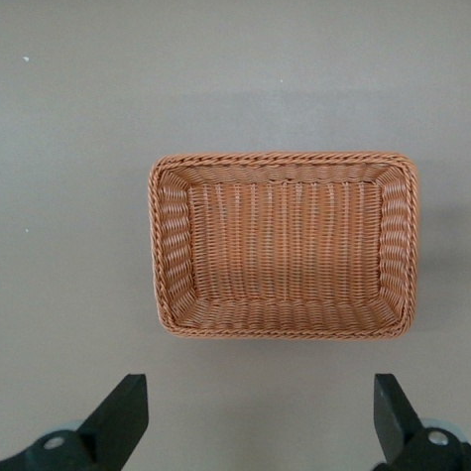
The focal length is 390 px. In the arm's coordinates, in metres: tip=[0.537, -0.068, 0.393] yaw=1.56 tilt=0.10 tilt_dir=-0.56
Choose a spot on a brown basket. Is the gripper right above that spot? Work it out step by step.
Brown basket: pixel (290, 245)
Where the gripper would land: (293, 232)
Gap right in the picture ≈ -0.005 m
Gap up in the picture ≈ -0.019 m
Picture right, in the arm's axes = (cos(yaw), sin(yaw)) = (cos(1.56), sin(1.56)) = (0.011, 1.000)
Picture up, in the arm's axes = (-sin(yaw), cos(yaw)) = (-1.000, 0.011)
Move = gap right × picture right + gap up × picture up = -0.005 × (0.011, 1.000) + (-0.019) × (-1.000, 0.011) = (0.019, -0.005) m
Goal = tip + move = (0.537, -0.068) + (0.019, -0.005) = (0.556, -0.073) m
Distance to move = √(0.019² + (-0.005)²) = 0.01965 m
Lined up (within 0.02 m)? 0.01965 < 0.02, so yes
